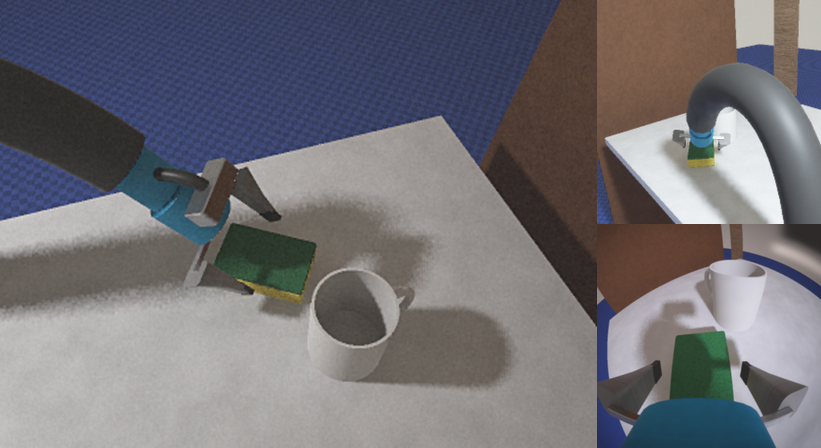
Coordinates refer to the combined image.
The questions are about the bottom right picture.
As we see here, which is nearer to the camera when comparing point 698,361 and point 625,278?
point 698,361

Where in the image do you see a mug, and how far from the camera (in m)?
(735, 292), 0.125 m

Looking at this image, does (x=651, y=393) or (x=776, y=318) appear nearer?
(x=651, y=393)

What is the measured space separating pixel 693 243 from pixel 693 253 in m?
0.064

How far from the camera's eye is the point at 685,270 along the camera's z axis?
0.501 meters

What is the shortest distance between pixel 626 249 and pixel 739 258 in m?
2.337

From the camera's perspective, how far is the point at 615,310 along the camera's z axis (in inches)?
14.50

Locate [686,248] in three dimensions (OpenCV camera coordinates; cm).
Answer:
(-10.3, -46.5, 40.8)

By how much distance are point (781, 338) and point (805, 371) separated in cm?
8.4

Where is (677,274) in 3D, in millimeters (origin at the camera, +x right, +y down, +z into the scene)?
(-165, -342, 486)

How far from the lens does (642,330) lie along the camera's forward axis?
0.688 ft

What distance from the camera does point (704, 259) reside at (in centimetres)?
51.8

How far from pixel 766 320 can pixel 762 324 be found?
0.059ft

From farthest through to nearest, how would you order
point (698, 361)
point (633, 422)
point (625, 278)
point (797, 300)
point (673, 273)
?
point (673, 273) → point (625, 278) → point (797, 300) → point (698, 361) → point (633, 422)

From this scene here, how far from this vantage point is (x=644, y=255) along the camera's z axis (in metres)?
0.307

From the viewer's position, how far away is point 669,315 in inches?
9.05

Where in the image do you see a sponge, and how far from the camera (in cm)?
(701, 367), 12.3 cm

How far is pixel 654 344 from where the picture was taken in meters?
0.186

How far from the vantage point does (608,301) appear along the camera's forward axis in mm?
312
